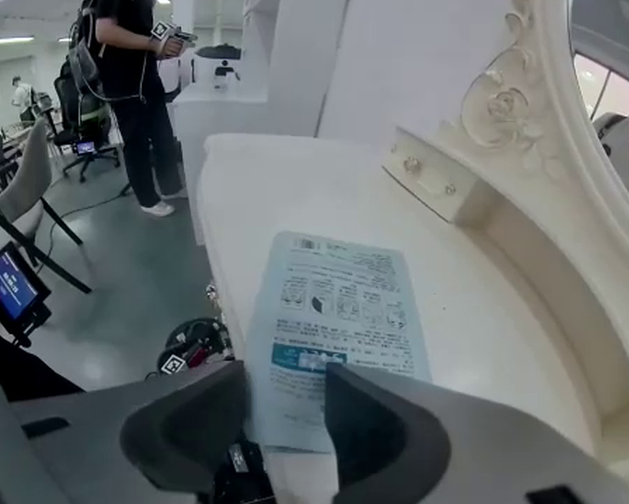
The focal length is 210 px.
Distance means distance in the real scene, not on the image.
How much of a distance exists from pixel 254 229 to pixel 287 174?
0.12 meters

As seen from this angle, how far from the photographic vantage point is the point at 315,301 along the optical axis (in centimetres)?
14.5

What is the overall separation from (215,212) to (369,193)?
202mm

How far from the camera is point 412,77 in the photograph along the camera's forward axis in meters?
0.43

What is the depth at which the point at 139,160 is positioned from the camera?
0.98 m

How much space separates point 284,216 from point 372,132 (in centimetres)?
56.1

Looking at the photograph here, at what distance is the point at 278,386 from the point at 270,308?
48 millimetres

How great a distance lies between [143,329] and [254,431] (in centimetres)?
99.5

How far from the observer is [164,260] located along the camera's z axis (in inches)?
39.18

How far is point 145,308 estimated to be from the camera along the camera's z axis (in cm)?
79.6

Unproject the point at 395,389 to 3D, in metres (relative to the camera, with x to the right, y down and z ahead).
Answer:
(0.032, 0.052, 0.072)

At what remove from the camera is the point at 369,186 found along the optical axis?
306 millimetres

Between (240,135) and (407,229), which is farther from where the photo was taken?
(240,135)

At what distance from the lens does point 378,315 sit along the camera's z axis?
0.15 m

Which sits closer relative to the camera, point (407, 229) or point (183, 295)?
point (407, 229)

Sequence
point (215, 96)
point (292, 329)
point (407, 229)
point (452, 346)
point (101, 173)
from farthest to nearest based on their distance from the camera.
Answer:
point (101, 173) > point (215, 96) > point (407, 229) > point (452, 346) > point (292, 329)

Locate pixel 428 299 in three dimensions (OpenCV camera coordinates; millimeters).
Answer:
(99, 40, 173)

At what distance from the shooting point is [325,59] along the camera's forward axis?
0.68m

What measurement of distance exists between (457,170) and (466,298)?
171 mm

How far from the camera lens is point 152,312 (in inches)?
31.35

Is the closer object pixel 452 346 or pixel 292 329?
pixel 292 329

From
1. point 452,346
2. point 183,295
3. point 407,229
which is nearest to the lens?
point 452,346

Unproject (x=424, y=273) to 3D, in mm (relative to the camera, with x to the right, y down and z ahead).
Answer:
(106, 20, 196)
